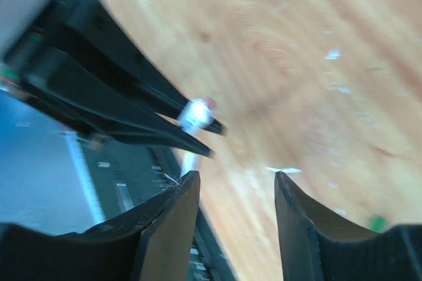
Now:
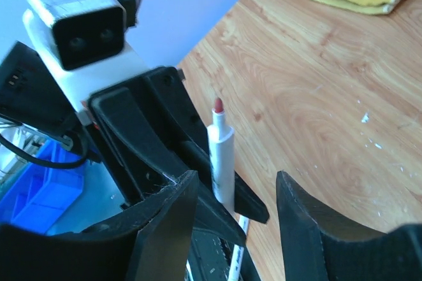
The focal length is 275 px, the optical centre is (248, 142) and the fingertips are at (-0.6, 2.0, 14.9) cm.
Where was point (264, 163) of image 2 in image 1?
[214, 96]
